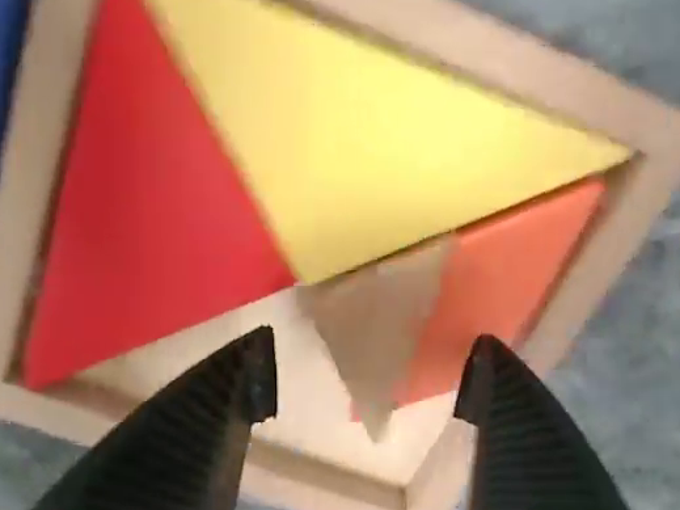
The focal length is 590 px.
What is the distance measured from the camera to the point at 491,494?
84 millimetres

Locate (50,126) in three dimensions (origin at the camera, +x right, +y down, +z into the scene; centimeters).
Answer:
(-5.7, -2.5, 11.6)

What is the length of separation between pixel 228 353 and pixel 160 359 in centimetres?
3.7

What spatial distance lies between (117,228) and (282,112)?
0.143 ft

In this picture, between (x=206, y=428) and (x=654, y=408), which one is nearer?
(x=206, y=428)

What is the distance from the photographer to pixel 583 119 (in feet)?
0.381

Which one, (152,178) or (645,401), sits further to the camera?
(645,401)

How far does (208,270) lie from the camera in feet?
0.422

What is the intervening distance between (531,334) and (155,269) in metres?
0.086

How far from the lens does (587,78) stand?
113 millimetres

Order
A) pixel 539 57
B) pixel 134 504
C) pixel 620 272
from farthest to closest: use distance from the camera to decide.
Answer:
1. pixel 620 272
2. pixel 539 57
3. pixel 134 504

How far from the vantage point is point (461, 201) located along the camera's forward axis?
12.4 cm

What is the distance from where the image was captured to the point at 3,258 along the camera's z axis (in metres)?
0.124

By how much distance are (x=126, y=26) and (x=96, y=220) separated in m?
0.040

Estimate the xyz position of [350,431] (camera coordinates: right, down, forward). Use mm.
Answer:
(3, 45, 152)

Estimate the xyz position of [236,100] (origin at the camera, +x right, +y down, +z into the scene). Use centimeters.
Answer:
(-2.0, -3.0, 11.5)

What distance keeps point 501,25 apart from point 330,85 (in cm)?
3.3

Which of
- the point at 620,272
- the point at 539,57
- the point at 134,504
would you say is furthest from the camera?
the point at 620,272

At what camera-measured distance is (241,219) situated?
12.5 cm

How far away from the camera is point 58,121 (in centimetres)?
11.5

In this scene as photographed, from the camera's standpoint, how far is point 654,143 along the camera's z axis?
118mm

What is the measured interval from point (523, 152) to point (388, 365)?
56 millimetres
